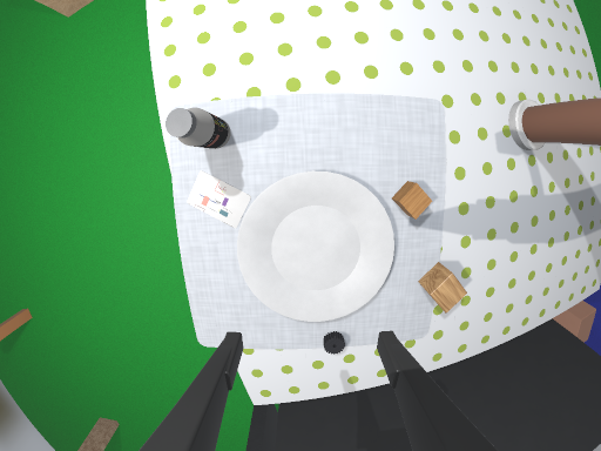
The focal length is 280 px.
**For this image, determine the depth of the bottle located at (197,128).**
27.1 cm

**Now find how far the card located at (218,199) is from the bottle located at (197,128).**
14.2 cm

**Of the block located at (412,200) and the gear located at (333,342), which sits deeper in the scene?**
the gear

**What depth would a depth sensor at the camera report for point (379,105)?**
36.8 cm

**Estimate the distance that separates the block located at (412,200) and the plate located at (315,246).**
15.3 cm

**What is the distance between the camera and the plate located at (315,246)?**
41.0 cm

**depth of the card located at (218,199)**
39.8 cm

